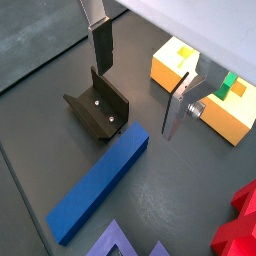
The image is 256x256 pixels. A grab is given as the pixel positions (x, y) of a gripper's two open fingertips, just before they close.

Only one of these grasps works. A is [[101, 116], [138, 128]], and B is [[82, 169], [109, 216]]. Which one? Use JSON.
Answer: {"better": "B", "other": "finger_hits_object"}

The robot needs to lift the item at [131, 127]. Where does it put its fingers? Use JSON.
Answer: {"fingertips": [[92, 164], [118, 195]]}

